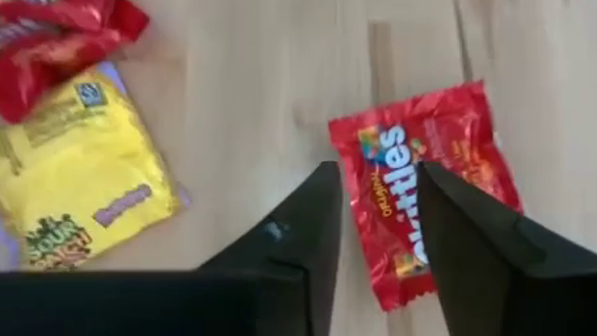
Which answer, left or right, is the true side of the gripper where the yellow packet seen at (63,173) sits in the camera view? Answer: Left
From the viewpoint of someone looking back toward the camera, is the yellow packet seen at (63,173) left of the red candy packet seen at (433,127)? Answer: No
